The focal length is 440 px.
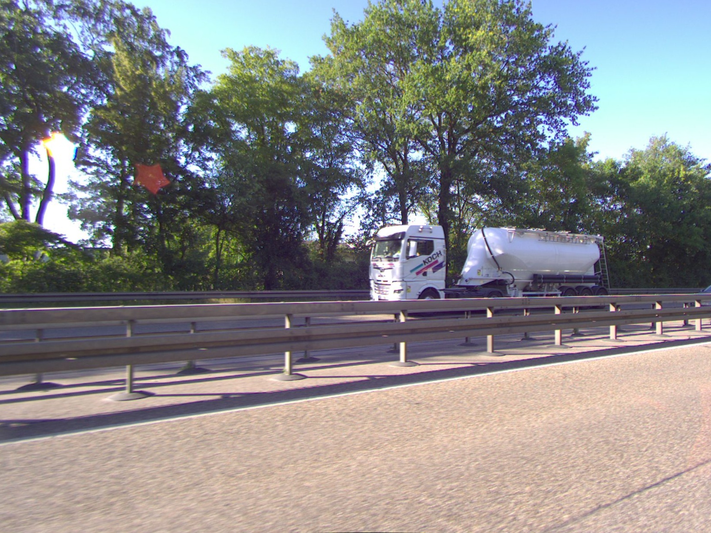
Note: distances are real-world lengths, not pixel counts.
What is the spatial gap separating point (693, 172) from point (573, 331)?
41.5 meters

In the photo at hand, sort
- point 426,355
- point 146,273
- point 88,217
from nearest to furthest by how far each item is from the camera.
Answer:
point 426,355, point 88,217, point 146,273

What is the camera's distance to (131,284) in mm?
20175

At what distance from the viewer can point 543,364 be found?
6765mm

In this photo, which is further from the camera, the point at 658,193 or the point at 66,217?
the point at 658,193

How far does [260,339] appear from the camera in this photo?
228 inches

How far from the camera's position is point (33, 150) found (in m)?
24.1

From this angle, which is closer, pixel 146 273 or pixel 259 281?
pixel 146 273

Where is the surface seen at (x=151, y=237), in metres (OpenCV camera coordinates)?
(-9.59, -1.30, 20.96)

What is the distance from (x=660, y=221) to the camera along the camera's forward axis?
3588 cm

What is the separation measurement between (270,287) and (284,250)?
207cm

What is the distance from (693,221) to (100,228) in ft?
153

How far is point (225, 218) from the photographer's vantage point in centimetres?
2140

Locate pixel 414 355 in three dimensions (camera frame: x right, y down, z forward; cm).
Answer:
(107, 155, 789)

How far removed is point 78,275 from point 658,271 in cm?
4486

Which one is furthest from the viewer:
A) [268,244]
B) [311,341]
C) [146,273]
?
[268,244]

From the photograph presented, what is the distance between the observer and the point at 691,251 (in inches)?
1594

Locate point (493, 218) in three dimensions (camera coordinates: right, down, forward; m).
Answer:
(10.07, -3.39, 31.72)

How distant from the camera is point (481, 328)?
7.68m

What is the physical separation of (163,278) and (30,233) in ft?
17.8

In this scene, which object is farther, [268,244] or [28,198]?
[28,198]

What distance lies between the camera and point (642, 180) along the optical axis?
123 ft

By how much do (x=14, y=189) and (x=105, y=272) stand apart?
9727 mm
